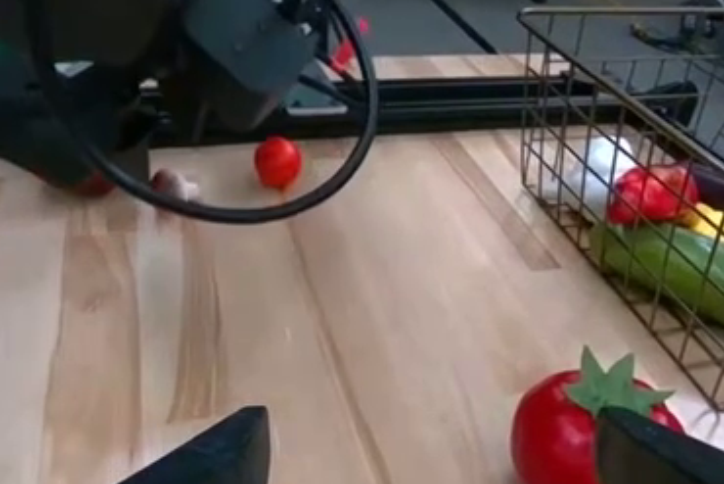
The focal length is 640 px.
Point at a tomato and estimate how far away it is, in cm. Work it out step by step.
Position in the image: (276, 159)
Endpoints: (278, 138), (278, 189)
Span in the image = 189 − 138 = 51 px
Real span ≈ 3.5 cm
Distance from the camera = focal length × real span ÷ span in the image = 640 × 3.5 ÷ 51 = 43.9 cm
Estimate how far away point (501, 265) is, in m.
0.415
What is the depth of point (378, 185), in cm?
47.9
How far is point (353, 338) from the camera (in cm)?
35.2
